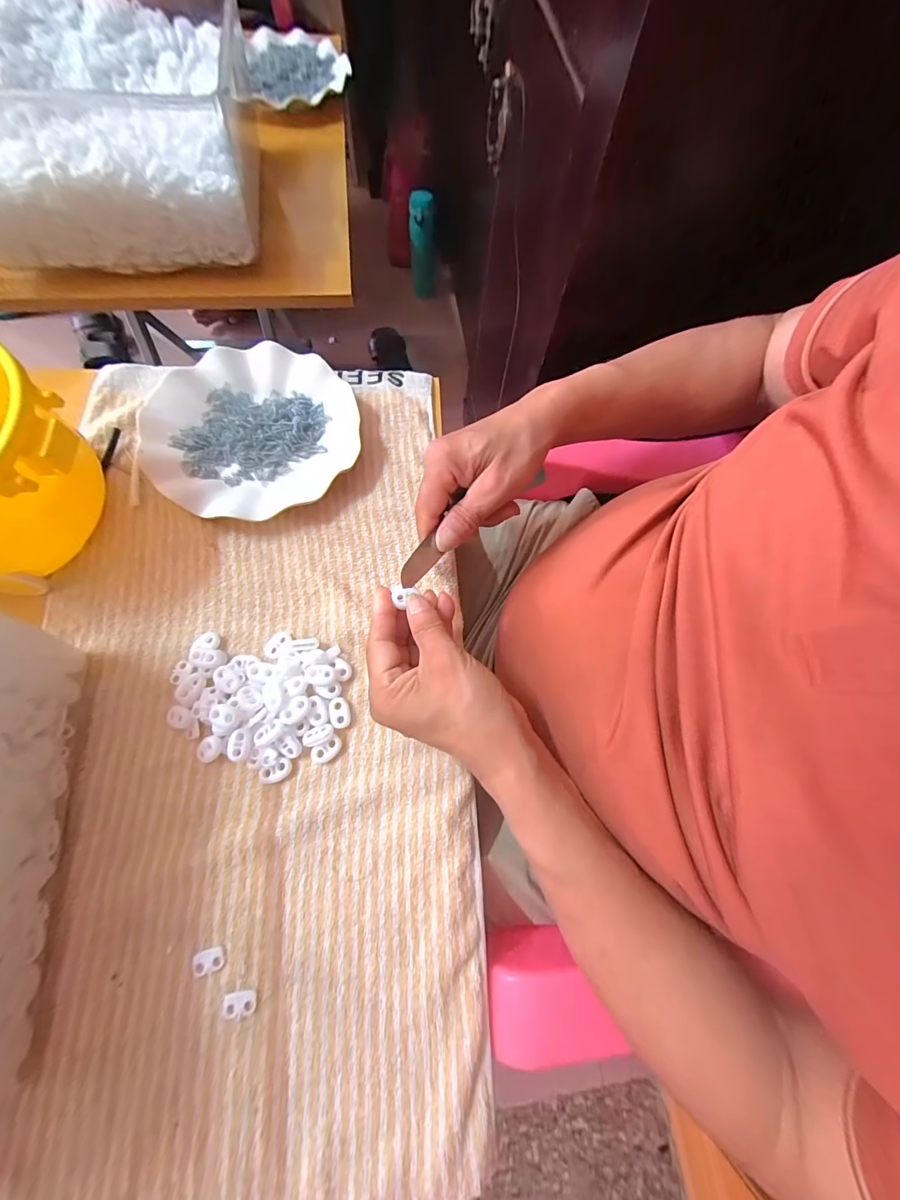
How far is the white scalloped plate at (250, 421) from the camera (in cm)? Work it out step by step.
Edges: (137, 431), (360, 431)
True size ~ 20.2 cm
Apparent size = 360 - 137 = 223 px
Focal length ~ 410 px
Depth = focal length * true size / apparent size = 410 * 20.2 / 223 = 37.1 cm
